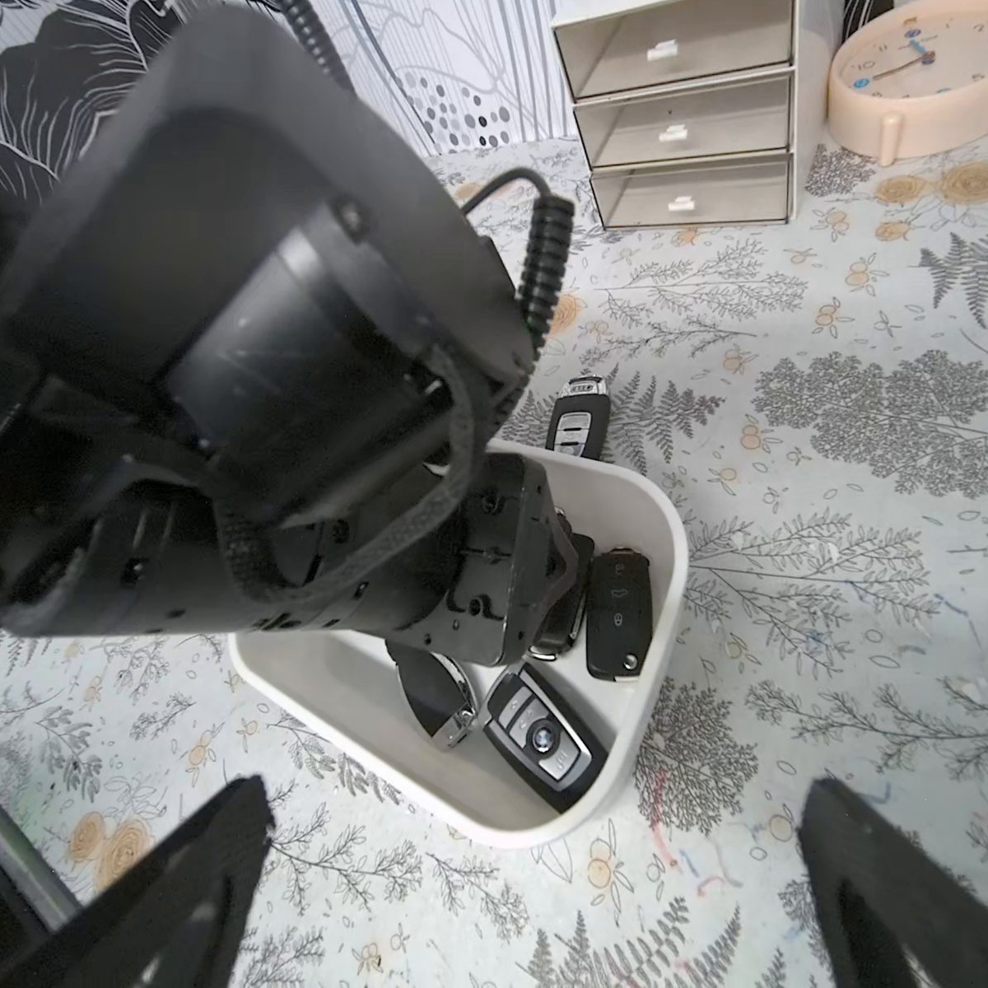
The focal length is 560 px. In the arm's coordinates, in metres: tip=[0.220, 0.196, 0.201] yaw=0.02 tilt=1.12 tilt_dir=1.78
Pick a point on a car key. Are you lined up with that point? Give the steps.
Car key: pixel (538, 732)
Where the gripper would land, going straight down: (692, 879)
Gap right in the picture ≈ -0.062 m
Gap up in the picture ≈ 0.055 m
Picture right, in the arm's axes = (cos(yaw), sin(yaw)) = (cos(0.02), sin(0.02)) = (1.000, 0.020)
Picture up, in the arm's axes = (-sin(yaw), cos(yaw)) = (-0.020, 1.000)
Move = gap right · picture right + gap up · picture up = -0.062 · (1.000, 0.020) + 0.055 · (-0.020, 1.000) = (-0.063, 0.054) m
New position = tip + move = (0.220, 0.196) + (-0.063, 0.054) = (0.157, 0.250) m
Length of the move = √((-0.063)² + 0.054²) = 0.083 m
Lined up (within 0.02 m)? 0.083 ≥ 0.02, so no
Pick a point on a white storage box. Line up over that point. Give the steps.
White storage box: pixel (631, 512)
Where the gripper would land, going straight down: (692, 879)
Gap right in the picture ≈ -0.002 m
Gap up in the picture ≈ 0.150 m
Picture right, in the arm's axes = (cos(yaw), sin(yaw)) = (cos(0.02), sin(0.02)) = (1.000, 0.020)
Picture up, in the arm's axes = (-sin(yaw), cos(yaw)) = (-0.020, 1.000)
Move = gap right · picture right + gap up · picture up = -0.002 · (1.000, 0.020) + 0.150 · (-0.020, 1.000) = (-0.005, 0.150) m
New position = tip + move = (0.220, 0.196) + (-0.005, 0.150) = (0.215, 0.346) m
Length of the move = √((-0.005)² + 0.150²) = 0.150 m
Lined up already (within 0.02 m)? 0.150 ≥ 0.02, so no
